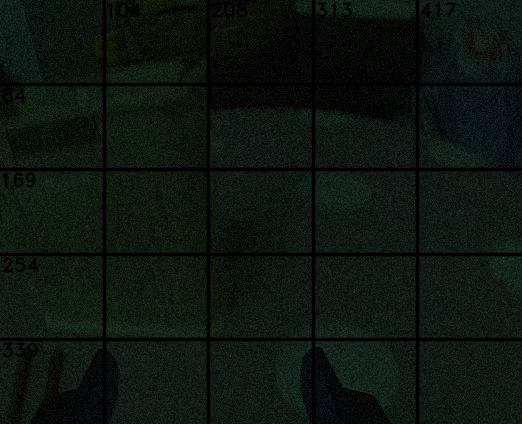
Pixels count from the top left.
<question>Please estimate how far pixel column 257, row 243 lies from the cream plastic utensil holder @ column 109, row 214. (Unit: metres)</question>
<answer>about 0.153 m</answer>
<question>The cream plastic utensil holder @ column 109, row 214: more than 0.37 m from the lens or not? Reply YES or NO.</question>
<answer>NO</answer>
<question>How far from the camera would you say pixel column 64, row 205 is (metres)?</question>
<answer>about 0.194 m</answer>
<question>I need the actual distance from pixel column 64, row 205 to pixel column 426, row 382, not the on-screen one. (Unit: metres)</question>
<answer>about 0.221 m</answer>
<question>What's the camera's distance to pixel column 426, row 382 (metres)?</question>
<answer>about 0.207 m</answer>
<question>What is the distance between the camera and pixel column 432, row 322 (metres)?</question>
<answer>about 0.245 m</answer>
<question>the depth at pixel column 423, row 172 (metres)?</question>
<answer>about 0.410 m</answer>
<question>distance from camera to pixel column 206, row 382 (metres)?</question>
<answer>about 0.220 m</answer>
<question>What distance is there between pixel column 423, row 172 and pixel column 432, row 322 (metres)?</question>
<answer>about 0.207 m</answer>
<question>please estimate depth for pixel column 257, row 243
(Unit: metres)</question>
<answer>about 0.329 m</answer>
